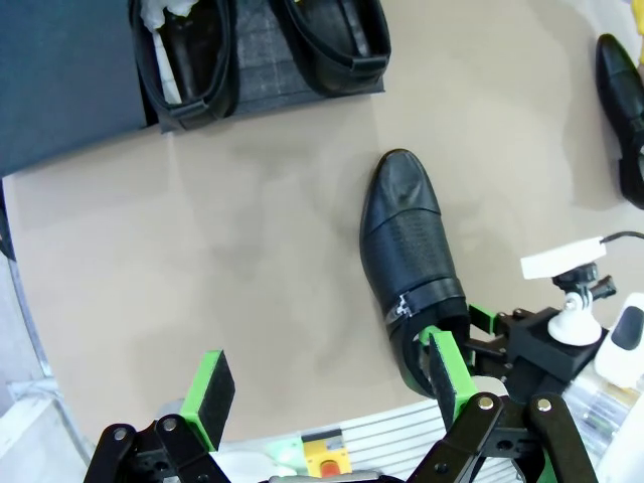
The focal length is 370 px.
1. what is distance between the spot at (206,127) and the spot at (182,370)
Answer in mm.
Around 285mm, point to point.
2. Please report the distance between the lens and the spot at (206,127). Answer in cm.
Around 36.5cm.
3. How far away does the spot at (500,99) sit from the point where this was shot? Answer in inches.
Looks like 15.8in.
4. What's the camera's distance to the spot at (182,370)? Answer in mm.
The depth is 406mm.
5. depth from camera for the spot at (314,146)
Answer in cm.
About 38.4cm from the camera.
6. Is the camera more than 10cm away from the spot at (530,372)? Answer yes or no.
Yes
